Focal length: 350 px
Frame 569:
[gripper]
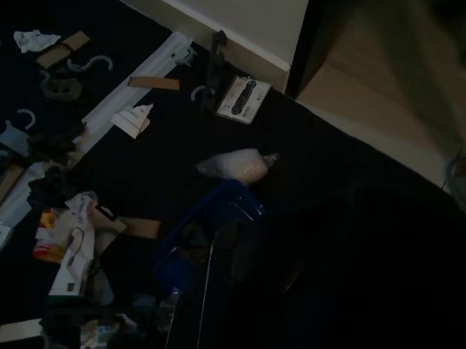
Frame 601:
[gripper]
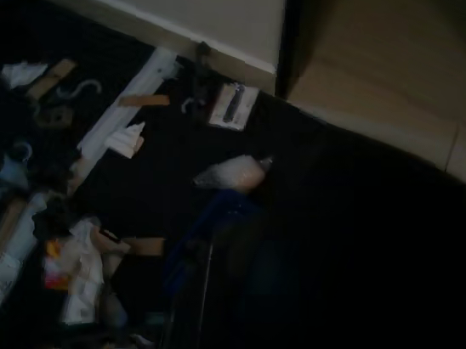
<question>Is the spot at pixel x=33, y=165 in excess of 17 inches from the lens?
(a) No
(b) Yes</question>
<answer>(b) Yes</answer>
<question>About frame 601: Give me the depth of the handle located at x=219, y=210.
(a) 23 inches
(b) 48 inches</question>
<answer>(a) 23 inches</answer>
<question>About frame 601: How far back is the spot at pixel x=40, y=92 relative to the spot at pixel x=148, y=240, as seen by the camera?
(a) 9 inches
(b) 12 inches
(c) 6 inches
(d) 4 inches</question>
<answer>(d) 4 inches</answer>
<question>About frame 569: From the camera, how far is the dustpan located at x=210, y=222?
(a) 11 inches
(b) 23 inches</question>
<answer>(b) 23 inches</answer>
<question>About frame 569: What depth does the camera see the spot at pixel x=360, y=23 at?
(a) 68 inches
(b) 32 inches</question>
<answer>(b) 32 inches</answer>
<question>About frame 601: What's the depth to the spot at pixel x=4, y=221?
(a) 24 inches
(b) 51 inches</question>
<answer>(a) 24 inches</answer>
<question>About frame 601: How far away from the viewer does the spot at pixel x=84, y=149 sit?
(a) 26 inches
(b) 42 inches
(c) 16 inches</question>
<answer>(a) 26 inches</answer>
